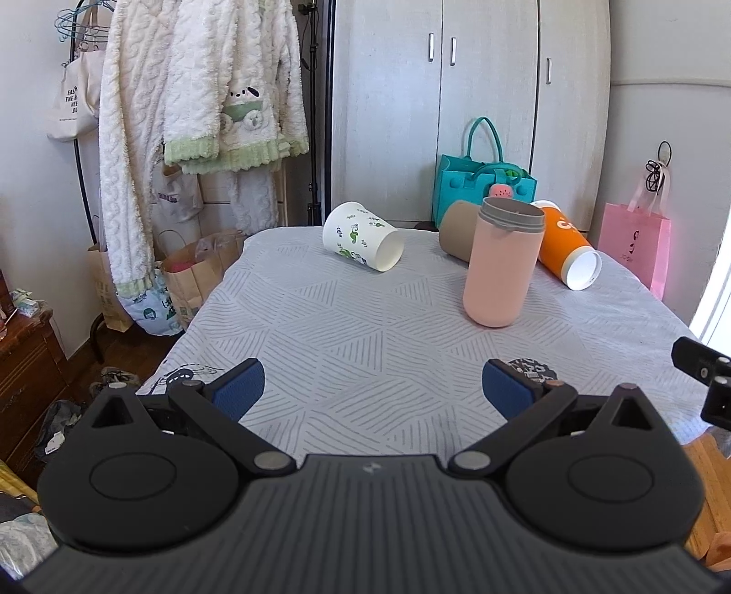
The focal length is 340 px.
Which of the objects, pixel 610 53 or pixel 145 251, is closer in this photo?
pixel 145 251

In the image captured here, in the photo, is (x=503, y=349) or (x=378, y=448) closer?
(x=378, y=448)

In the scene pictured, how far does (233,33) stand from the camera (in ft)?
1.76

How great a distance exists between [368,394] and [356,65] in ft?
3.27

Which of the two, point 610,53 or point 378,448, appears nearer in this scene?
point 378,448

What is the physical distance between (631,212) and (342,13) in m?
1.11

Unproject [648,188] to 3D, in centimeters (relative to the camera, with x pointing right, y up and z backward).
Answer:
(88.5, 29.0, -77.8)

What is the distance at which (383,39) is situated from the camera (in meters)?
0.86

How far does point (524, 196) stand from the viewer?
91.0 centimetres

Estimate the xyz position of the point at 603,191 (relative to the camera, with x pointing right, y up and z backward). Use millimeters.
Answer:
(929, 353, -1087)

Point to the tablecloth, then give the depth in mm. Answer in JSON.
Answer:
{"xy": [366, 329], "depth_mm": 304}

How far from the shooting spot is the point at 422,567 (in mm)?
35

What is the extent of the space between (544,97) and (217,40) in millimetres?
1026

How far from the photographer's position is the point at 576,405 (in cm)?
8.1

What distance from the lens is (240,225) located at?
42.46 inches

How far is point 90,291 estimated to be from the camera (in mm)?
1068

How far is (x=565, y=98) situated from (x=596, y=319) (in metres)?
1.03

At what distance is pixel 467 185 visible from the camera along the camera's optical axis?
0.90 meters
